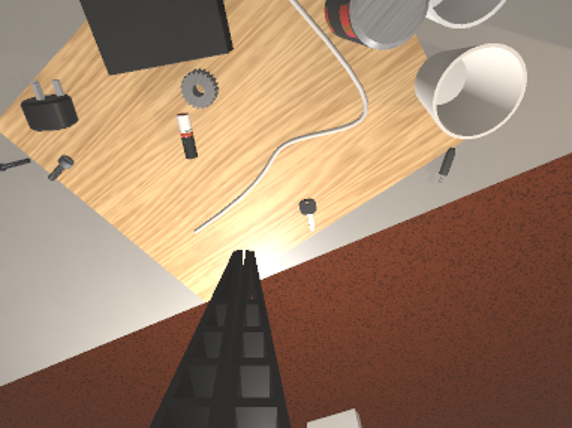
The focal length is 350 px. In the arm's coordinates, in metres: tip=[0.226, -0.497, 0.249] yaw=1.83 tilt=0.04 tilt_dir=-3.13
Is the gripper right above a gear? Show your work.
Gear: at (193, 92)
Where the gripper would land: (262, 95)
Offset right in the image ≈ -0.071 m
Offset up in the image ≈ 0.006 m
Image right, in the arm's axes = (cos(yaw), sin(yaw)) = (cos(1.83), sin(1.83)) = (-0.256, 0.967)
Image up, in the arm's axes = (-sin(yaw), cos(yaw)) = (-0.967, -0.256)
Move = offset right × image right + offset up × image up = -0.071 × (-0.256, 0.967) + 0.006 × (-0.967, -0.256) = (0.012, -0.070) m
New position = tip + move = (0.226, -0.497) + (0.012, -0.070) = (0.238, -0.567) m
Length of the move = √(0.012² + (-0.070)²) = 0.071 m
Lined up (within 0.02 m)? 0.071 ≥ 0.02, so no
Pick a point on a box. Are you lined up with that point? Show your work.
Box: at (153, 0)
Where the gripper would land: (262, 95)
Offset right in the image ≈ -0.089 m
Offset up in the image ≈ 0.086 m
Image right, in the arm's axes = (cos(yaw), sin(yaw)) = (cos(1.83), sin(1.83)) = (-0.256, 0.967)
Image up, in the arm's axes = (-sin(yaw), cos(yaw)) = (-0.967, -0.256)
Move = offset right × image right + offset up × image up = -0.089 × (-0.256, 0.967) + 0.086 × (-0.967, -0.256) = (-0.060, -0.108) m
New position = tip + move = (0.226, -0.497) + (-0.060, -0.108) = (0.166, -0.605) m
Length of the move = √((-0.060)² + (-0.108)²) = 0.124 m
Lined up (within 0.02 m)? 0.124 ≥ 0.02, so no
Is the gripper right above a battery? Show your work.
Battery: at (186, 135)
Where the gripper would land: (262, 95)
Offset right in the image ≈ -0.085 m
Offset up in the image ≈ -0.041 m
Image right, in the arm's axes = (cos(yaw), sin(yaw)) = (cos(1.83), sin(1.83)) = (-0.256, 0.967)
Image up, in the arm's axes = (-sin(yaw), cos(yaw)) = (-0.967, -0.256)
Move = offset right × image right + offset up × image up = -0.085 × (-0.256, 0.967) + (-0.041) × (-0.967, -0.256) = (0.061, -0.072) m
New position = tip + move = (0.226, -0.497) + (0.061, -0.072) = (0.287, -0.569) m
Length of the move = √(0.061² + (-0.072)²) = 0.094 m
Lined up (within 0.02 m)? 0.094 ≥ 0.02, so no
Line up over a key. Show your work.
Key: at (309, 210)
Where the gripper would land: (262, 95)
Offset right in the image ≈ 0.060 m
Offset up in the image ≈ -0.142 m
Image right, in the arm's axes = (cos(yaw), sin(yaw)) = (cos(1.83), sin(1.83)) = (-0.256, 0.967)
Image up, in the arm's axes = (-sin(yaw), cos(yaw)) = (-0.967, -0.256)
Move = offset right × image right + offset up × image up = 0.060 × (-0.256, 0.967) + (-0.142) × (-0.967, -0.256) = (0.122, 0.094) m
New position = tip + move = (0.226, -0.497) + (0.122, 0.094) = (0.348, -0.403) m
Length of the move = √(0.122² + 0.094²) = 0.154 m
Already lined up (within 0.02 m)? 0.154 ≥ 0.02, so no
